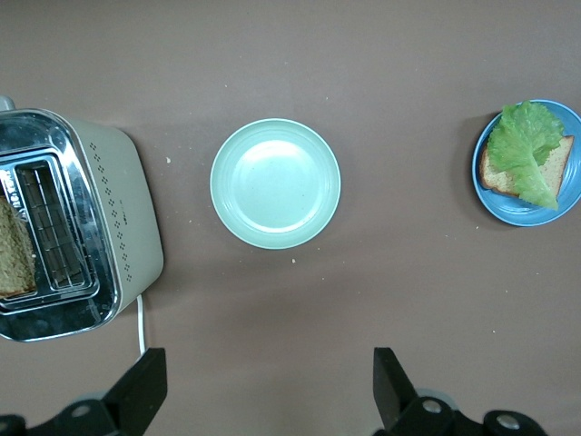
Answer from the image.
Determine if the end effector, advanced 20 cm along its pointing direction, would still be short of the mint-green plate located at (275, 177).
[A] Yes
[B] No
A
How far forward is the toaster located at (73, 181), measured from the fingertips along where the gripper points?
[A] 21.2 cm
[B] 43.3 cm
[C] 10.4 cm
A
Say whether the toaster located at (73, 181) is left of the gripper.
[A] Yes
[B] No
A
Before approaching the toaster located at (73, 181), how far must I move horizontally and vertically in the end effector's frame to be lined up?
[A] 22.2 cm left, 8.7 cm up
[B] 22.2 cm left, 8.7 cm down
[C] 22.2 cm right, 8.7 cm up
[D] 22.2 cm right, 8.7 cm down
A
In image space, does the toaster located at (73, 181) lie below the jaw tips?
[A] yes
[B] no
B
